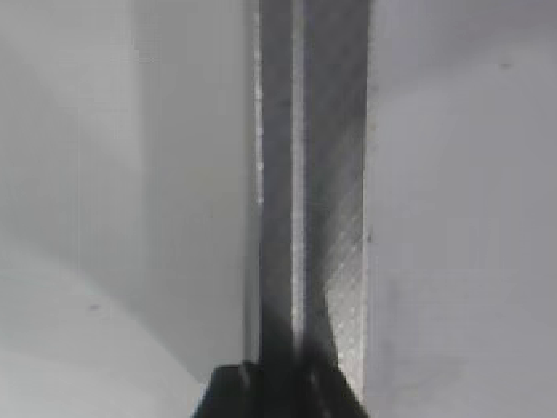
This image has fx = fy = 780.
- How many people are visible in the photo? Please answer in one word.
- Zero
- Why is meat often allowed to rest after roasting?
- Resting allows the juices to settle within the meat, so that less liquid is lost when it is carved.
- What's the range from the camera to pixel (258, 330)? [cm]
- approximately 13.4 centimetres
- distance camera the point at (316, 117)
[cm]
- approximately 12.5 centimetres
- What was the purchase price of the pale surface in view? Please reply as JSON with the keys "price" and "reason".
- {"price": null, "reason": "The price cannot be determined from the photo."}
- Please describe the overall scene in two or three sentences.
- The photo is a blurry close-up of pale, mostly plain surfaces on the left and right, with a darker grey vertical band running between them. Soft shadows fall across the pale areas, and black shapes, probably the tips of a gripper, appear at the bottom edge.
- Distance of pixel (463, 183) from camera < 23 centimetres?
- yes
